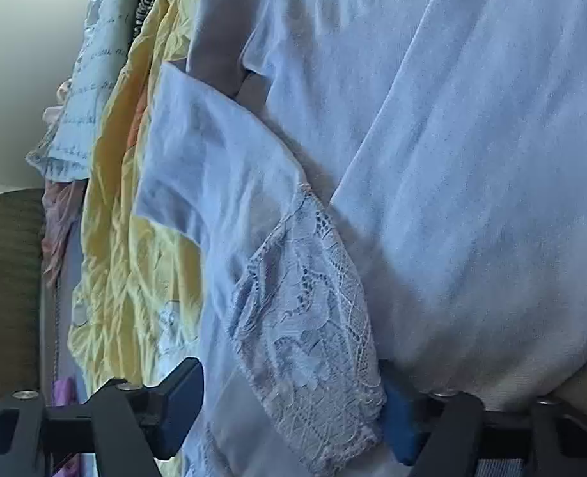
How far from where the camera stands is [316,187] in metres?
0.193

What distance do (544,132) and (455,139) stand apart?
32 mm

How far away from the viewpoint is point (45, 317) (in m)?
1.486

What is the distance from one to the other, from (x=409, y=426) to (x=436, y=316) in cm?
5.5

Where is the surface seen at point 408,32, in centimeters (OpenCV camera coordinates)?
(4.3, -7.8, 16.6)

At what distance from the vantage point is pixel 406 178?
0.156 m

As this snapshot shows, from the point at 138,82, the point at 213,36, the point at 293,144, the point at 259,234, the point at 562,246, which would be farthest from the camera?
the point at 138,82

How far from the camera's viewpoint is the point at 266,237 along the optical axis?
0.180 meters

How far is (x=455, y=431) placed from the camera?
7.6 centimetres

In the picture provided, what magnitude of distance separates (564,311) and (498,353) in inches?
0.89

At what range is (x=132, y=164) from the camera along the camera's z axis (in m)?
0.519

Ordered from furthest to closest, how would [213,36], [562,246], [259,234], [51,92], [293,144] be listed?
[51,92] > [213,36] > [293,144] > [259,234] > [562,246]

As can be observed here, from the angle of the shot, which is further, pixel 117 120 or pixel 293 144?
pixel 117 120

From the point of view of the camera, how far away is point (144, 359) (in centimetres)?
36.6

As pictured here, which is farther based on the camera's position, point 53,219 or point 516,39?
point 53,219

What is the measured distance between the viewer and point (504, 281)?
0.120 meters

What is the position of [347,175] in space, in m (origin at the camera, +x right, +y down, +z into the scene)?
(0.021, -0.024, 0.183)

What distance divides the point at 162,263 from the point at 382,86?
24.0cm

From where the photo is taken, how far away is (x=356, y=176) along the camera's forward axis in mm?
178

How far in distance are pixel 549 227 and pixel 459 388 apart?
52 millimetres

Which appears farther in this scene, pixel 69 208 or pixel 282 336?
pixel 69 208

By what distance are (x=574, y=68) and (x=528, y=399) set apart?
0.089 metres

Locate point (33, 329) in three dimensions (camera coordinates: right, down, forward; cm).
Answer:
(-91.5, 31.3, 148.3)
